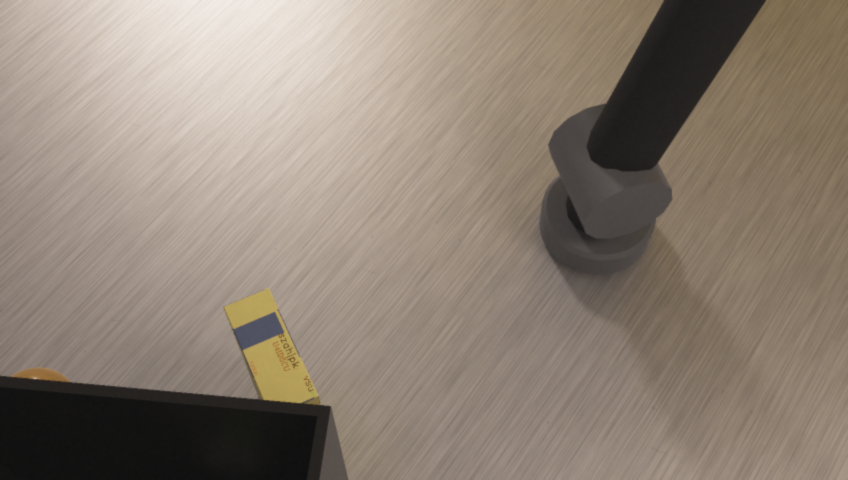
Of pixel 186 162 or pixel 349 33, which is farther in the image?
pixel 349 33

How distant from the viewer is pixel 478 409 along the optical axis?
894 millimetres

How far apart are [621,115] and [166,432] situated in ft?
1.435

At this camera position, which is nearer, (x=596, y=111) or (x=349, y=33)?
(x=596, y=111)

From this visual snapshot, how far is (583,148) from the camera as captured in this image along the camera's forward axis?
882mm

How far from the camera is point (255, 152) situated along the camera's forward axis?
1.044 meters

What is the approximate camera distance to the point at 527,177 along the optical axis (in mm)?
1025

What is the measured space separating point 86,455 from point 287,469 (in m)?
0.163

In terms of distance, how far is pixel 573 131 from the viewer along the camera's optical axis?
893 millimetres

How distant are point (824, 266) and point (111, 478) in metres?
0.687

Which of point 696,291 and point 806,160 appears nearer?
point 696,291

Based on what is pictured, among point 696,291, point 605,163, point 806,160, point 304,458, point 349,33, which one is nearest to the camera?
point 304,458

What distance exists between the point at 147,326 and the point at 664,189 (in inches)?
19.40

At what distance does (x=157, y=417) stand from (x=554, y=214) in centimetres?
43.6

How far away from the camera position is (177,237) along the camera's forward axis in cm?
99.1

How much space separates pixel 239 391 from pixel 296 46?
41.6 cm

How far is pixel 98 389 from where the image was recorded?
2.202 ft

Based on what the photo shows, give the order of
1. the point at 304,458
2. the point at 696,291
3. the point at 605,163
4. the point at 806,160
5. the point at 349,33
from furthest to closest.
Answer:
the point at 349,33 → the point at 806,160 → the point at 696,291 → the point at 605,163 → the point at 304,458

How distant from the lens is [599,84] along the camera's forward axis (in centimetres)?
108.8

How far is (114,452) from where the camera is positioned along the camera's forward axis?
2.533ft

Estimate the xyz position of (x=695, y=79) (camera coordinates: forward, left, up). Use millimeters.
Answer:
(768, -209, 124)

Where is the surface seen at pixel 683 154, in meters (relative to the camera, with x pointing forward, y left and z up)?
(1.038, -0.270, 0.089)

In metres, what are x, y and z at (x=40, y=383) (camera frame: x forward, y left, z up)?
(0.674, 0.259, -0.097)
